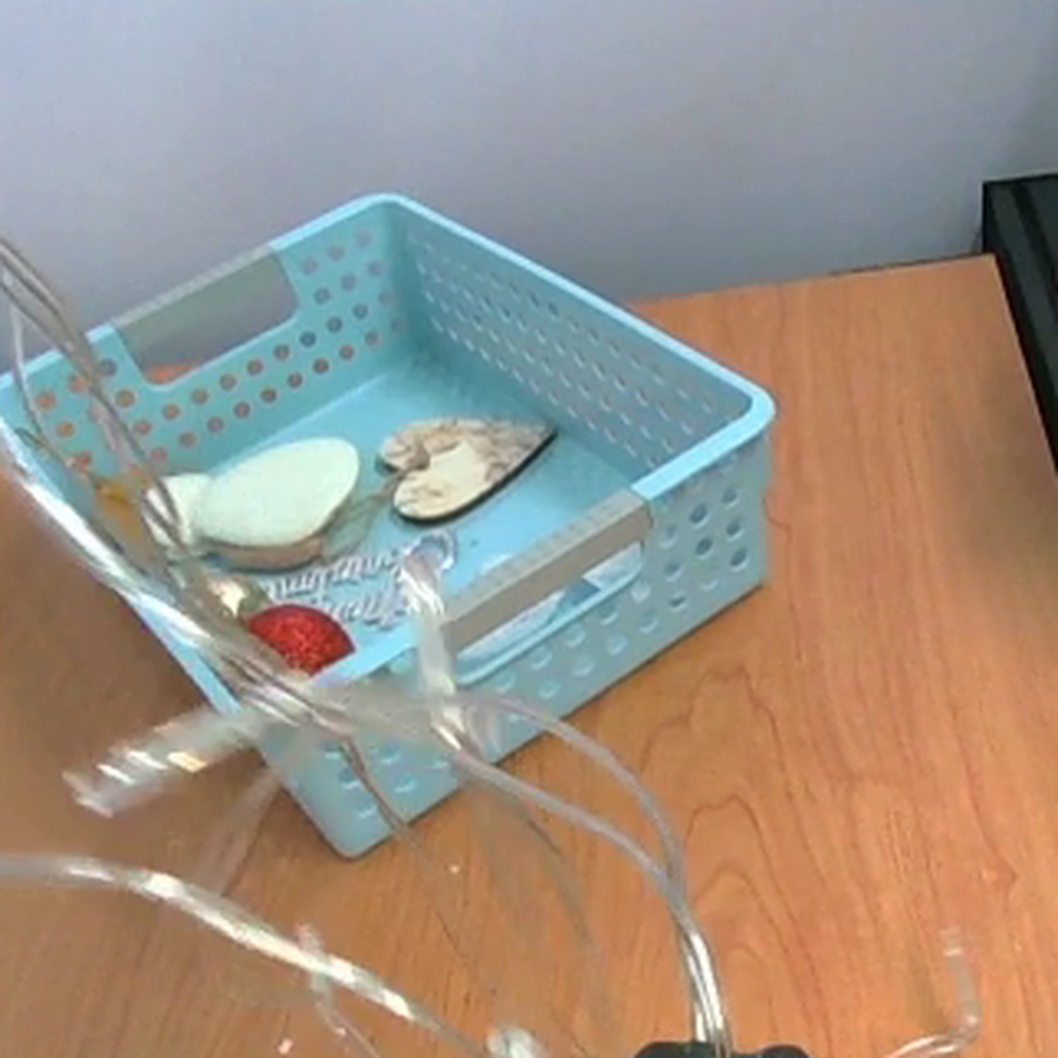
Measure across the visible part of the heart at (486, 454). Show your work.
True size ≈ 7.0 cm
Edges: (399, 480), (551, 436)
Size in the image = sqrt((551 - 399)^2 + (480 - 436)^2) = 158 px
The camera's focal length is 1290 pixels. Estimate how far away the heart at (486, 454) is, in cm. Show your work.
Depth = focal length * true size / size in the image = 1290 * 7.0 / 158 = 57.2 cm
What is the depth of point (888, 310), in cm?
63.3
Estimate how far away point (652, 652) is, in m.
0.48
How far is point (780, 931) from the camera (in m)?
0.39
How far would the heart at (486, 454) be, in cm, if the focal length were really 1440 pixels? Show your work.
Depth = focal length * true size / size in the image = 1440 * 7.0 / 158 = 63.8 cm
